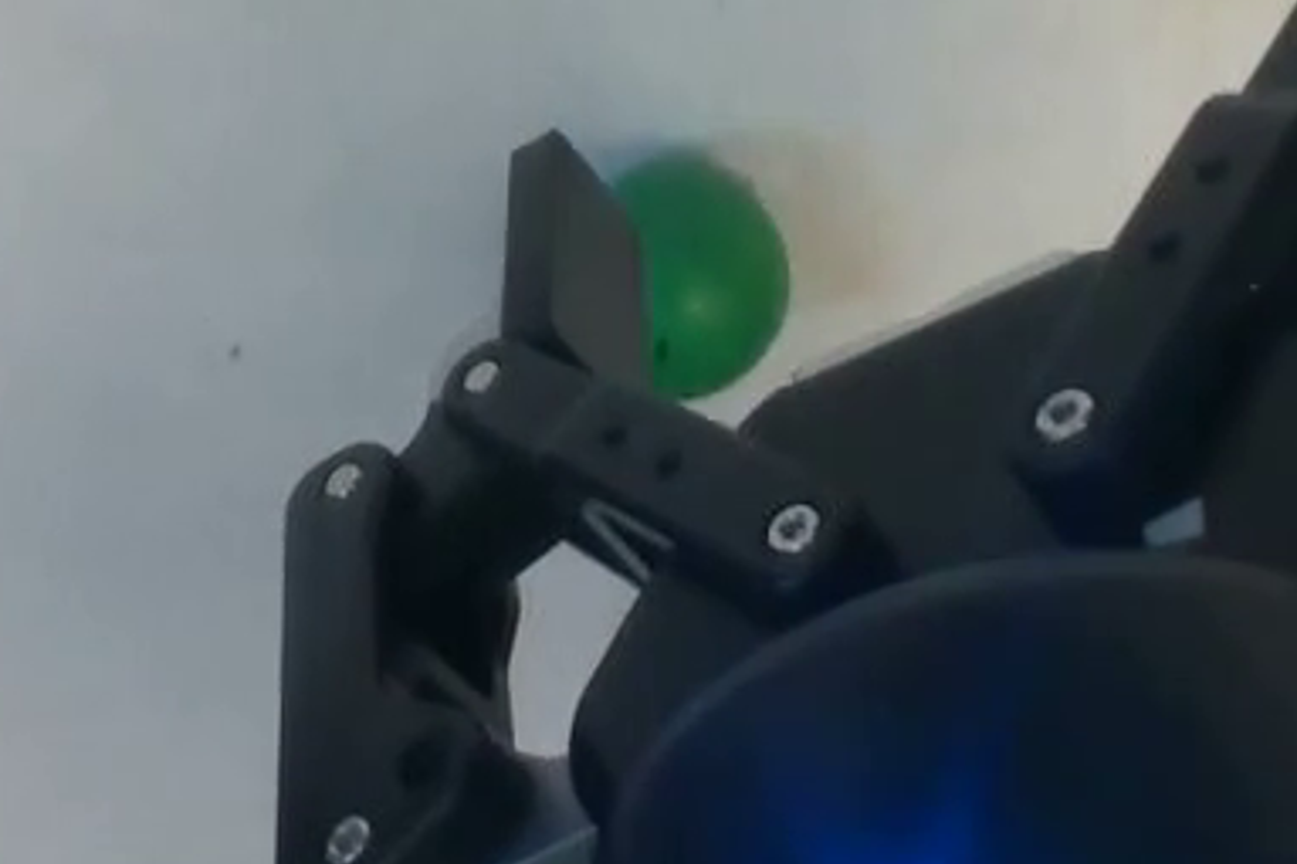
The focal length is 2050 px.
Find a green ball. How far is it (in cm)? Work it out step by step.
Pixel: (709, 242)
Opposite edges: (690, 154), (729, 385)
Span in pixels = √((729 - 690)² + (385 - 154)²) = 234 px
True span ≈ 4.3 cm
Depth = focal length · true span / span in pixels = 2050 · 4.3 / 234 = 37.7 cm
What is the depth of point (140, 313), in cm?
41.8
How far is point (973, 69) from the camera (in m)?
0.373
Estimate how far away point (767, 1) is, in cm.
36.6
